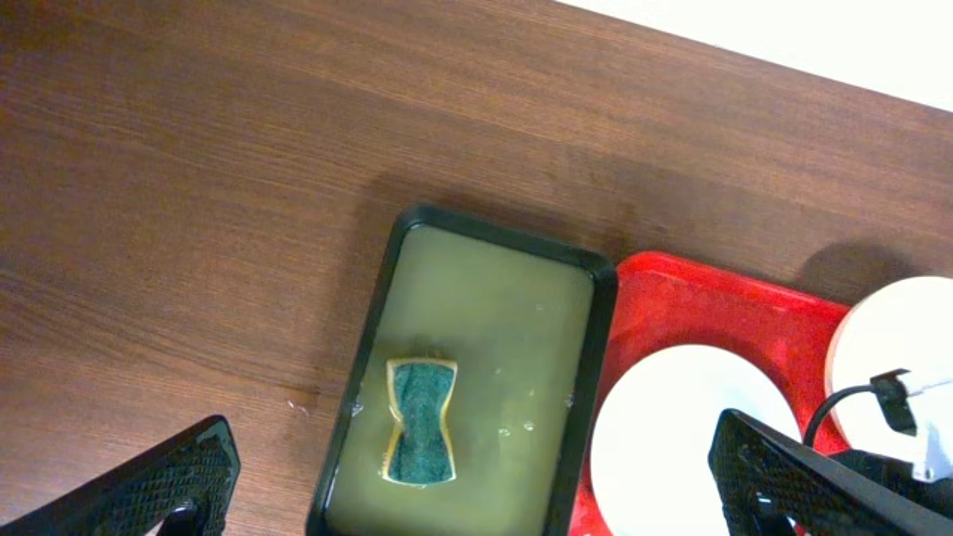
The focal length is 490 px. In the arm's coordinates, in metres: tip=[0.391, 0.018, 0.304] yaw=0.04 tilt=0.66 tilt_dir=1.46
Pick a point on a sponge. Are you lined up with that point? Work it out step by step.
Sponge: pixel (422, 377)
Where the gripper would land if lowered straight down: (433, 384)
Gap right in the image ≈ -0.010 m
Gap up in the image ≈ 0.005 m
Image right, in the arm's axes = (cos(yaw), sin(yaw)) = (cos(0.04), sin(0.04)) = (0.999, 0.040)
Image up, in the arm's axes = (-sin(yaw), cos(yaw)) = (-0.040, 0.999)
Move = gap right × image right + gap up × image up = -0.010 × (0.999, 0.040) + 0.005 × (-0.040, 0.999) = (-0.010, 0.005) m
Goal = tip + move = (0.391, 0.018) + (-0.010, 0.005) = (0.381, 0.023) m
Length of the move = √((-0.010)² + 0.005²) = 0.011 m
Lined up (within 0.02 m)? 0.011 < 0.02, so yes
